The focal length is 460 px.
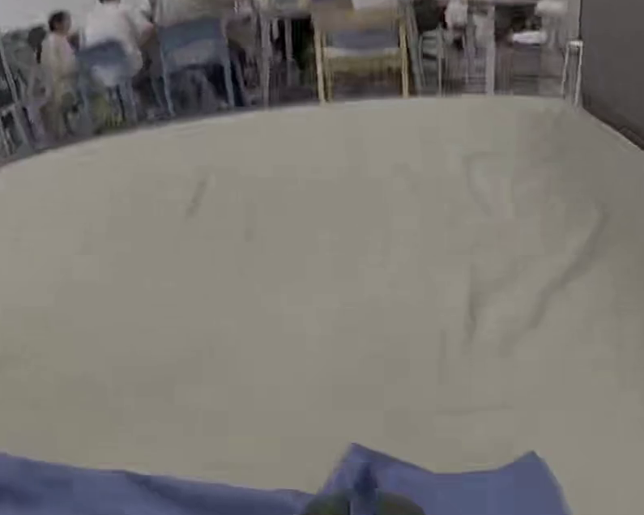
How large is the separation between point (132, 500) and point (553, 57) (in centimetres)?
528.3

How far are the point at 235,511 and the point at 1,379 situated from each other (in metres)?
0.39

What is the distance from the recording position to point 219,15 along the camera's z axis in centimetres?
276.6

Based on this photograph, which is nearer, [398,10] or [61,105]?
[398,10]

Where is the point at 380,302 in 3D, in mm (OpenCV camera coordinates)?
(66, 51, 522)

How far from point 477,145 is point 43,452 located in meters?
0.92

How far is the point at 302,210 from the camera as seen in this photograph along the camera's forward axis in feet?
2.43

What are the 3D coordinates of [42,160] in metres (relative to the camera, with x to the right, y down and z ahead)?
(-0.965, -0.353, 1.404)

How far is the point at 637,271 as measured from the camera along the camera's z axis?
506mm

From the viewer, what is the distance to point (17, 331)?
578 mm

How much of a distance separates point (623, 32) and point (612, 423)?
0.98 m

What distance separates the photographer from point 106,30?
2.94 metres

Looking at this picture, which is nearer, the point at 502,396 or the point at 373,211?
the point at 502,396

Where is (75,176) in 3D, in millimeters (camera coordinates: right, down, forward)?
(-666, -232, 1137)

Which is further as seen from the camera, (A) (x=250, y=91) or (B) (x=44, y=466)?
(A) (x=250, y=91)

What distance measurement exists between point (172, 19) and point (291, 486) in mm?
3165

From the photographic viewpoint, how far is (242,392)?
0.43 m

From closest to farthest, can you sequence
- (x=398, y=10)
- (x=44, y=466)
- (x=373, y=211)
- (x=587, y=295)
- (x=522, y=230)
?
(x=44, y=466), (x=587, y=295), (x=522, y=230), (x=373, y=211), (x=398, y=10)

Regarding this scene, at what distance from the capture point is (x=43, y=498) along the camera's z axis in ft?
1.11

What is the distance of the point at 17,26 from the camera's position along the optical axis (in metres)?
5.33

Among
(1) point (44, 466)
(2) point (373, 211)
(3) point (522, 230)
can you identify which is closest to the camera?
(1) point (44, 466)

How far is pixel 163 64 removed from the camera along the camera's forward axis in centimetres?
293.3

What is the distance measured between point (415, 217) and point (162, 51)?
2.85 m
